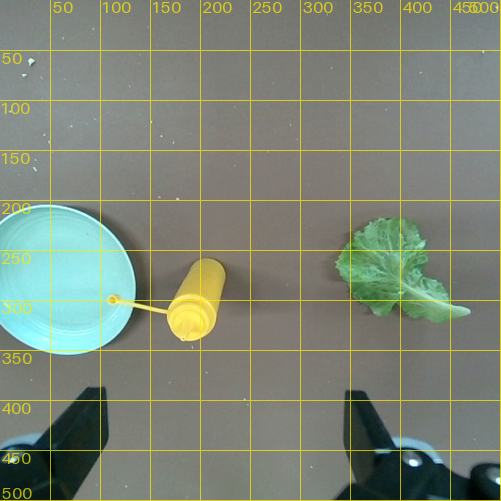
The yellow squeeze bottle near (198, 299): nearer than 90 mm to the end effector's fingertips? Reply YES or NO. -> NO
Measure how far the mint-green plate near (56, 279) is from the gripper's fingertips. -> Distance is 442 mm.
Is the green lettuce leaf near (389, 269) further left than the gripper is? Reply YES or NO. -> NO
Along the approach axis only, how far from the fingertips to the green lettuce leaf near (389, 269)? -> Something like 337 mm.
